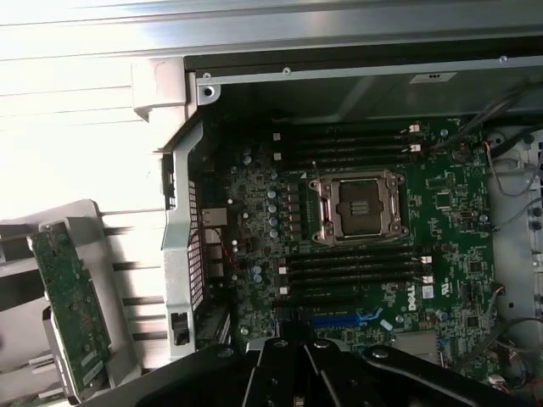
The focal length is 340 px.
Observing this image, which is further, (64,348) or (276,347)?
(64,348)

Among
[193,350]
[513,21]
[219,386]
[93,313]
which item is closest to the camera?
[219,386]

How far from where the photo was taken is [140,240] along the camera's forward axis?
0.369m

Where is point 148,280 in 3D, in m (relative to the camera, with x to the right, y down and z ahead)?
(-0.134, 0.080, 0.368)

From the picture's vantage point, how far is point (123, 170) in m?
0.370

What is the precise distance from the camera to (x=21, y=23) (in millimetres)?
371

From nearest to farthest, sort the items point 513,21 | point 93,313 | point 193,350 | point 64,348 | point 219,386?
point 219,386, point 193,350, point 64,348, point 93,313, point 513,21

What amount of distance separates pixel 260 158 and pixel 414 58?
0.180 meters

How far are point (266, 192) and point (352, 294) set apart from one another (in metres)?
0.140

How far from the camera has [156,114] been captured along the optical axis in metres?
0.208

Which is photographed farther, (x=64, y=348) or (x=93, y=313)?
(x=93, y=313)

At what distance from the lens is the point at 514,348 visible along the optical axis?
1.137ft

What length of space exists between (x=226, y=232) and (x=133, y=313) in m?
0.141

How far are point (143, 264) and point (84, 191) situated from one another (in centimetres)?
10.6

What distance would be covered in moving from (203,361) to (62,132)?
0.373 m

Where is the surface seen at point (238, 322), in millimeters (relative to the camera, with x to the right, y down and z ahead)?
(-33, 121, 351)

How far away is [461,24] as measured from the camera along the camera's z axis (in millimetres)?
361

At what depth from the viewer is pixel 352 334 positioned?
13.85 inches

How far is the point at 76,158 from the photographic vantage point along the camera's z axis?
371mm

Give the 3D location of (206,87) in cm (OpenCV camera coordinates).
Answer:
(-4.0, -7.5, 20.8)

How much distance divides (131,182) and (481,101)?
0.367 meters

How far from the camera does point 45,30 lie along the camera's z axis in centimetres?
37.1

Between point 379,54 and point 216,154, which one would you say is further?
point 216,154
